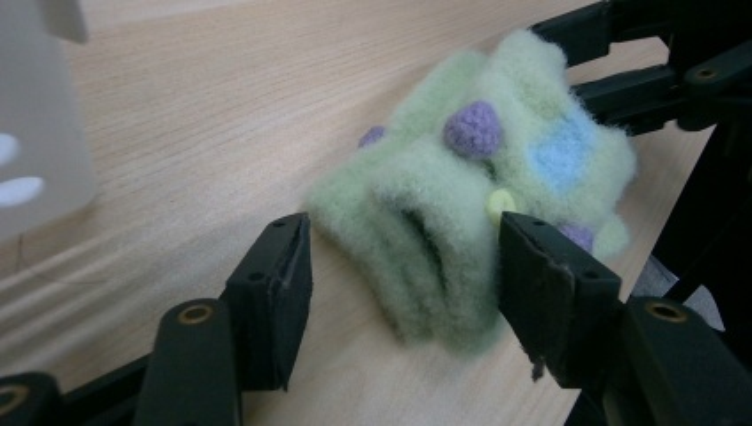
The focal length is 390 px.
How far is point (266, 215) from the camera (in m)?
0.115
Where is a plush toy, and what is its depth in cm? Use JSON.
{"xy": [490, 146], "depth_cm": 10.7}
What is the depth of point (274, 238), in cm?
8.1
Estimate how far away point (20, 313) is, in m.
0.082
